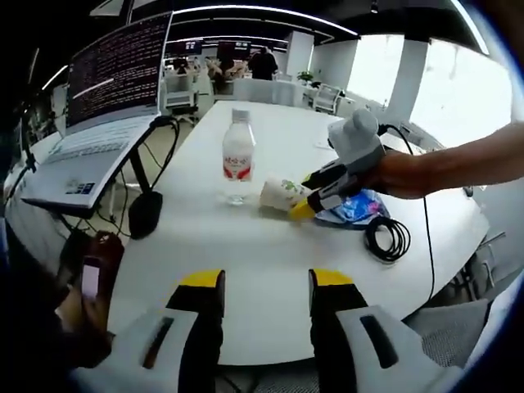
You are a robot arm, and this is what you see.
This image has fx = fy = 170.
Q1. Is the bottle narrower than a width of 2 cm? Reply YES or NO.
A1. NO

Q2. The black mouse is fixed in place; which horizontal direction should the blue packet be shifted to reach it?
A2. left

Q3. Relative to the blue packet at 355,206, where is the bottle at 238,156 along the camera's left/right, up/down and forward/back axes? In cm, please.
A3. left: 23.4 cm, up: 8.2 cm, back: 8.9 cm

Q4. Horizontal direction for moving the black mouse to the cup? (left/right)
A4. right

